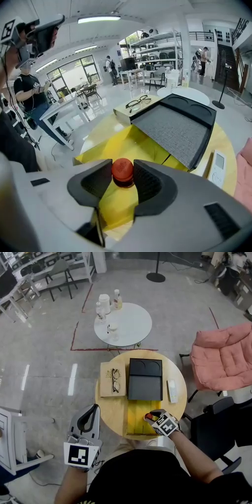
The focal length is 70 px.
Compute the depth of the surface at (94, 120) in camera coordinates. Along the camera's viewing axis, the surface at (94, 120) is 6.8 feet out.
How far away does the surface at (153, 58) sit from the point where this was shot? Seen from the camera, the surface at (153, 58) lies at a depth of 7.1 feet.
what depth is the surface at (78, 128) at The surface at (78, 128) is at a depth of 6.3 feet.
Say the depth of the surface at (183, 147). The surface at (183, 147) has a depth from the camera of 0.5 feet.
distance from camera to the surface at (168, 88)? From the viewpoint of this photo, the surface at (168, 88) is 1.8 feet away.
Report the depth value at the surface at (176, 72). Relative to the camera, the surface at (176, 72) sits at a depth of 2.0 feet.
